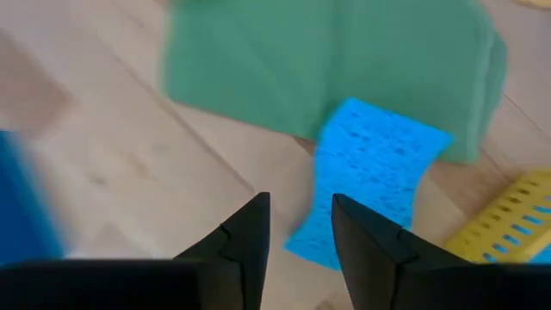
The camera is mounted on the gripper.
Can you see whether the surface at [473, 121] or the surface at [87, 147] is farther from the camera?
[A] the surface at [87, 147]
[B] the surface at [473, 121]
[A] the surface at [87, 147]
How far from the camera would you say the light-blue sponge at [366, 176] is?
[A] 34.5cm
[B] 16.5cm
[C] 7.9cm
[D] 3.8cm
[B] 16.5cm
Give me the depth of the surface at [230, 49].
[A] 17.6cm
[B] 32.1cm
[A] 17.6cm
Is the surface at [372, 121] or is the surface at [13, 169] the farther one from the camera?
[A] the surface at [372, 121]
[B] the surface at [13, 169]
[B] the surface at [13, 169]
